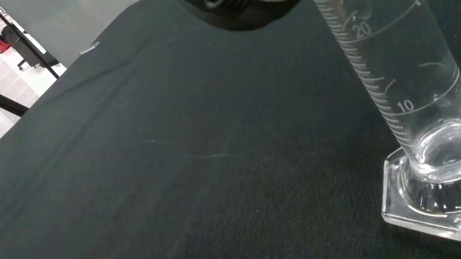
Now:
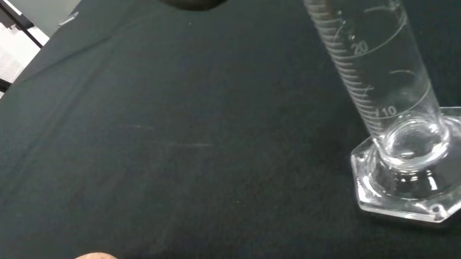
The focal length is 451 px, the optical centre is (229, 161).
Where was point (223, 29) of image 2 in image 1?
[243, 46]
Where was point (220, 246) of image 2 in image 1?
[236, 258]
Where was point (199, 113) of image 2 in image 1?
[216, 125]
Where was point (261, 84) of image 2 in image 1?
[283, 94]
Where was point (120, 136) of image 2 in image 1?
[133, 150]
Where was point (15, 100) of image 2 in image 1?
[31, 122]
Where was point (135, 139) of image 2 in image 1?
[148, 153]
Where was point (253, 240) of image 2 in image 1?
[274, 251]
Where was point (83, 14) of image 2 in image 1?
[104, 42]
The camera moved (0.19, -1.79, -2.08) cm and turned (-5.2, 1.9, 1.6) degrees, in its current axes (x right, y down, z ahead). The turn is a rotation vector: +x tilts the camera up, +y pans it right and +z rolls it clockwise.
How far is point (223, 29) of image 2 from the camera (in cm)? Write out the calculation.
Match in image 1: (243, 46)
Lens distortion: small
Without the rotation = (243, 46) rotated by (5.2, -1.9, -1.6) degrees = (224, 1)
Parallax in y = 1 - 29 = -28 px
Pixels from centre = 1 - 161 = -160 px
Depth = (focal length * move down - pixels from centre * move ahead) / parallax = (451 * (-1.79) - (-160) * (-2.08)) / (-28) = (-807.29 - 332.8) / (-28) = -1140.09 / (-28) = 40.7 cm
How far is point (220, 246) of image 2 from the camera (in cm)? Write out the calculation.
Match in image 1: (236, 258)
Lens distortion: small
Without the rotation = (236, 258) rotated by (5.2, -1.9, -1.6) degrees = (223, 216)
Parallax in y = 216 - 246 = -30 px
Pixels from centre = 216 - 161 = 55 px
Depth = (focal length * move down - pixels from centre * move ahead) / parallax = (451 * (-1.79) - 55 * (-2.08)) / (-30) = (-807.29 - (-114.4)) / (-30) = -692.89 / (-30) = 23.1 cm
